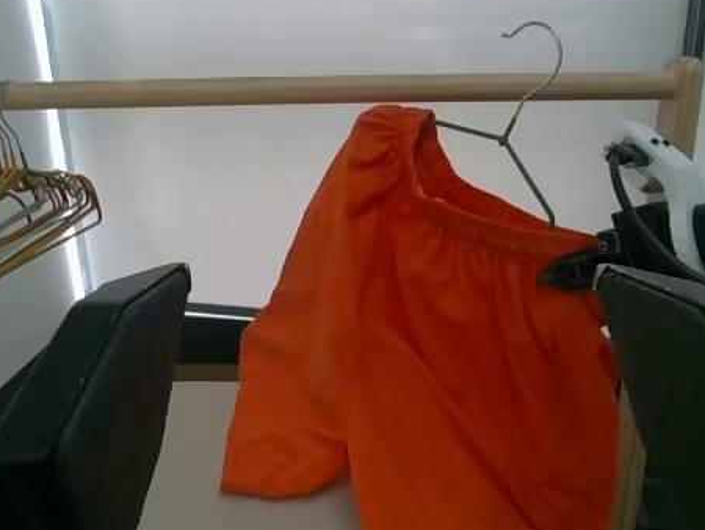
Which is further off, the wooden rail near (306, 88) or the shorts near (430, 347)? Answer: It's the wooden rail.
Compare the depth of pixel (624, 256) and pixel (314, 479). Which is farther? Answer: pixel (314, 479)
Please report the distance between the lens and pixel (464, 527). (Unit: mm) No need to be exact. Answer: Maybe 471 millimeters.
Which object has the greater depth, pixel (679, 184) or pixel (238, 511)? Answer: The more distant is pixel (238, 511).
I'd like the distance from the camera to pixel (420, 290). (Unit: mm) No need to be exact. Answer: 544 millimeters, roughly.
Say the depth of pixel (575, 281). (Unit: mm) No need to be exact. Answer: Estimated at 470 millimeters.
